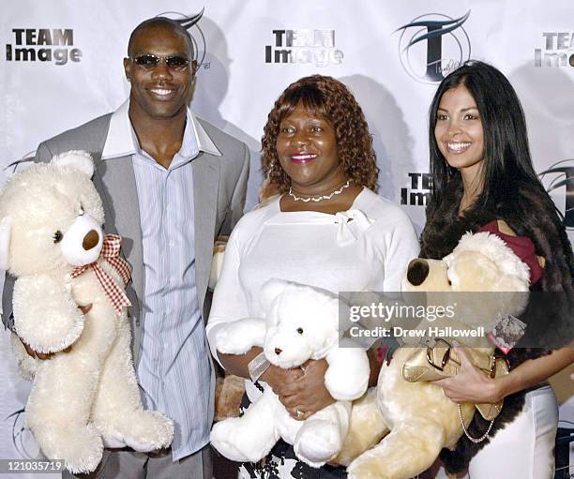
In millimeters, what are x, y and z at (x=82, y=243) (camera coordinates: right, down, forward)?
(-531, 10, 1967)

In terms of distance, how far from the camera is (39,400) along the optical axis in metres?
2.04

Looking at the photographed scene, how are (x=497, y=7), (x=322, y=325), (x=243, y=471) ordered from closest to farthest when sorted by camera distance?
(x=322, y=325) → (x=243, y=471) → (x=497, y=7)

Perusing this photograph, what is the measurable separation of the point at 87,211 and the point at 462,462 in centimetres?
121

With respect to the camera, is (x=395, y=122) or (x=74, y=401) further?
(x=395, y=122)

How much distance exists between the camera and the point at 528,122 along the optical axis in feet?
9.12

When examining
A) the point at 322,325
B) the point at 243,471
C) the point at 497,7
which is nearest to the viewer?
the point at 322,325

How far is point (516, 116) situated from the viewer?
2.02 m

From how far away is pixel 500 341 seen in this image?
5.97 ft

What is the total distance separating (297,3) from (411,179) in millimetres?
776

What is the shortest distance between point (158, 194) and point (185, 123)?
0.27m

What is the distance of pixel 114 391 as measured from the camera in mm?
2162

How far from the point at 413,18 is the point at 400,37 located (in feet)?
0.27

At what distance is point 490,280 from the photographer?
1728 mm

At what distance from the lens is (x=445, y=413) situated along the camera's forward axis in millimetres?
1864

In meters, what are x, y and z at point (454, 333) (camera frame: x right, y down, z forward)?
(0.40, 0.22, 1.81)

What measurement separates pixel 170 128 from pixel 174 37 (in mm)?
276

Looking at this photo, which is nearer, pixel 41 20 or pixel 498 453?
pixel 498 453

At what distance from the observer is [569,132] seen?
2768 millimetres

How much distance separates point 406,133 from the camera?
2832mm

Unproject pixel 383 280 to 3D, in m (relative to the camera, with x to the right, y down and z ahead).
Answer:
(0.26, 0.11, 2.04)

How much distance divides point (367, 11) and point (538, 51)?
2.09ft

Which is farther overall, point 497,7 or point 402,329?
point 497,7
